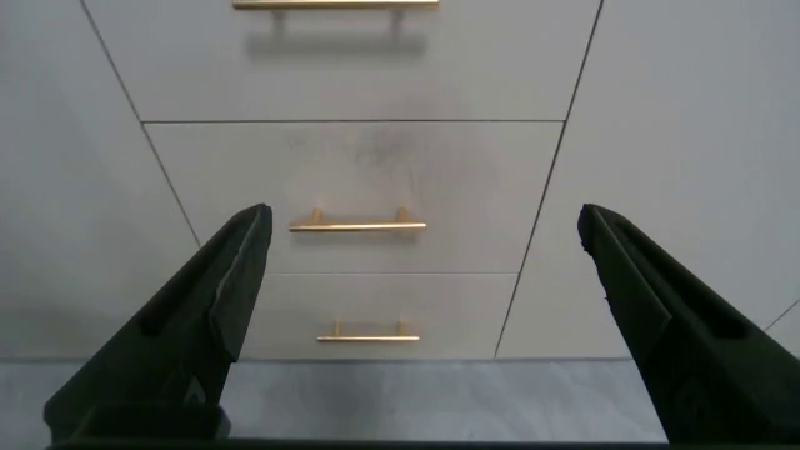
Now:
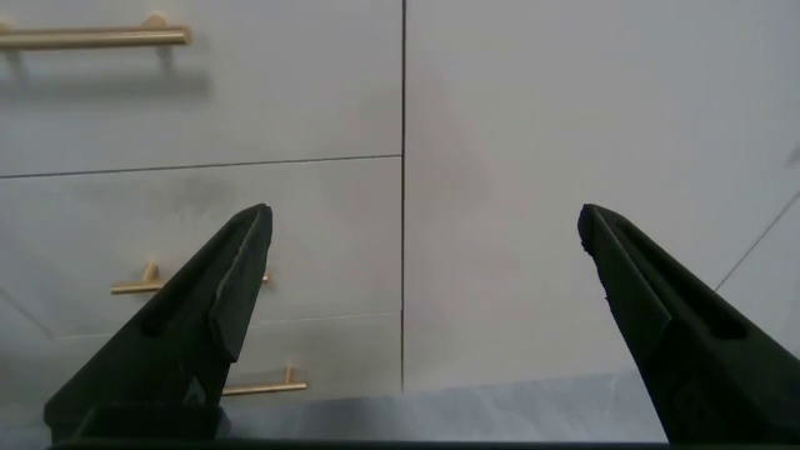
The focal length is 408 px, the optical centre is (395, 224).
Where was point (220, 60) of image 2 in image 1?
[441, 26]
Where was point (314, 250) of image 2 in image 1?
[459, 208]
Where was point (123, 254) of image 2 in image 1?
[296, 200]
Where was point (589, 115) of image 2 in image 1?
[738, 90]
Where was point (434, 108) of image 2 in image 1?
[604, 77]
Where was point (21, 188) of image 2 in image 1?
[239, 133]
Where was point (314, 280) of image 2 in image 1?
[449, 237]
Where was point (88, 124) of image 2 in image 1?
[313, 78]
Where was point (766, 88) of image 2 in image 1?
out of view
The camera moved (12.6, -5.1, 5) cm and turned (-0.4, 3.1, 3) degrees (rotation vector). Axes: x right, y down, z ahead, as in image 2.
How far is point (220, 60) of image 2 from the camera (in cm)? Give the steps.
Same point in image 1: (441, 26)
Lens distortion: small
With the camera's turn undone = (441, 26) rotated by (0.4, -3.1, -3) degrees = (408, 22)
Shift in x = 408 - 220 = 188 px
Pixels from centre = 408 - 395 = 13 px
Depth = (focal length · move right - pixels from centre · move ahead) / shift = (408 · 12.6 - 13 · 5) / 188 = (5140.8 - 65) / 188 = 5075.8 / 188 = 27.0 cm
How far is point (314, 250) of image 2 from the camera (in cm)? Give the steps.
Same point in image 1: (459, 208)
Lens distortion: small
With the camera's turn undone = (459, 208) rotated by (0.4, -3.1, -3) degrees = (436, 203)
Shift in x = 436 - 314 = 122 px
Pixels from centre = 436 - 395 = 41 px
Depth = (focal length · move right - pixels from centre · move ahead) / shift = (408 · 12.6 - 41 · 5) / 122 = (5140.8 - 205) / 122 = 4935.8 / 122 = 40.5 cm
